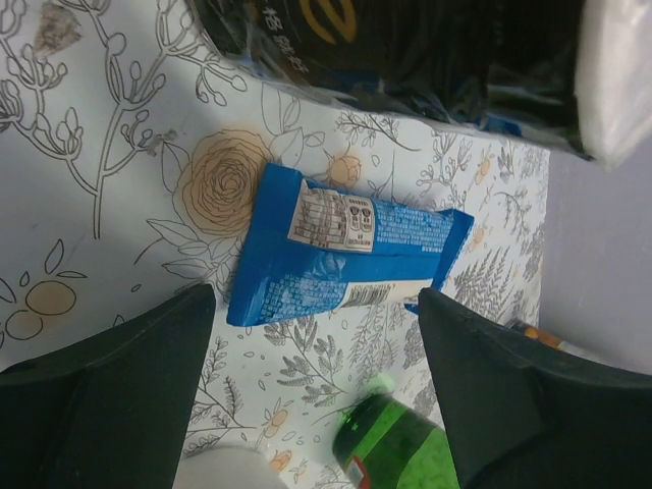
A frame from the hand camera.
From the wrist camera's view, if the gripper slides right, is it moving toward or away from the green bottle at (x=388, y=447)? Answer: Toward.
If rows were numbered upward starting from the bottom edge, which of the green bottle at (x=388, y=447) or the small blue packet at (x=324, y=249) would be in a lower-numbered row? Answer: The green bottle.
